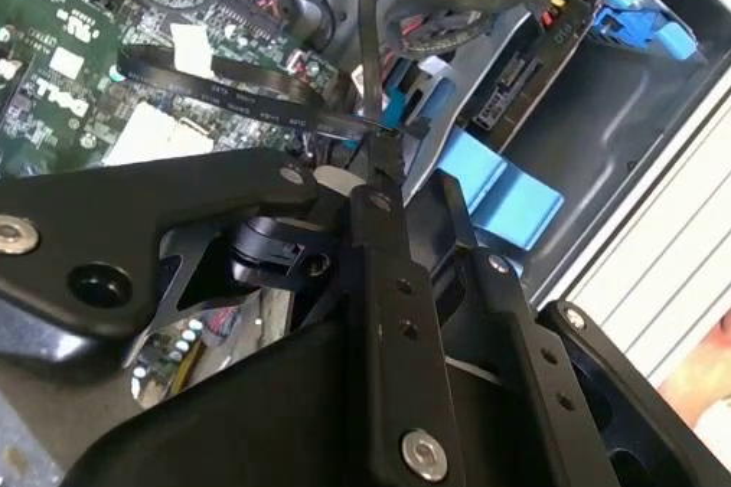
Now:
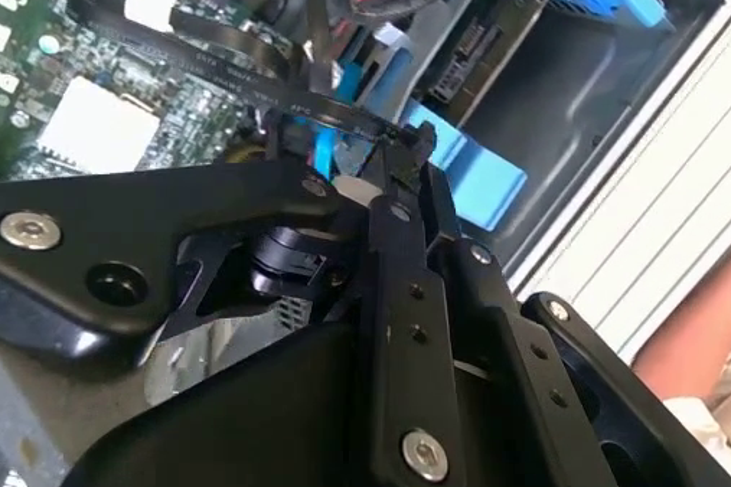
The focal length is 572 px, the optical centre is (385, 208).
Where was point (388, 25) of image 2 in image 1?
[433, 57]
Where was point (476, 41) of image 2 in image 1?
[517, 73]
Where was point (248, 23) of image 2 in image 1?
[298, 52]
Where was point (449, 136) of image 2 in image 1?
[490, 161]
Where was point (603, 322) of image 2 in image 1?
[636, 343]
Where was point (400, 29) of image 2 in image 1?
[444, 60]
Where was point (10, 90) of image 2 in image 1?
[81, 114]
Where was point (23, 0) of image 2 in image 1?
[96, 33]
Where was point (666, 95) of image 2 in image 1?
[698, 124]
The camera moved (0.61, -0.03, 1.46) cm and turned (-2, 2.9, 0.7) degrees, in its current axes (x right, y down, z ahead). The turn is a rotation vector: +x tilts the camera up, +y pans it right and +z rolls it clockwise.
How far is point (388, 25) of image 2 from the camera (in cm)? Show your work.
Match in image 1: (433, 57)
Lens distortion: small
With the camera's turn undone = (433, 57) rotated by (2, -2.9, -0.7) degrees = (402, 35)
Parallax in x = 402 − 388 = 14 px
Pixels from centre = 402 − 385 = 17 px
Depth = (focal length × move right − pixels from centre × move ahead) ÷ parallax = (572 × 0.61 − 17 × 1.46) ÷ 14 = (348.92 − 24.82) ÷ 14 = 324.1 ÷ 14 = 23.2 cm
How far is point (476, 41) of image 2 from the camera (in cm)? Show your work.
Match in image 1: (517, 73)
Lens distortion: small
With the camera's turn undone = (517, 73) rotated by (2, -2.9, -0.7) degrees = (486, 52)
Parallax in y = 52 − 41 = 11 px
Pixels from centre = 52 − 208 = -156 px
Depth = (focal length × move down − pixels from centre × move ahead) ÷ parallax = (572 × (-0.03) − (-156) × 1.46) ÷ 11 = (-17.16 − (-227.76)) ÷ 11 = 210.6 ÷ 11 = 19.1 cm
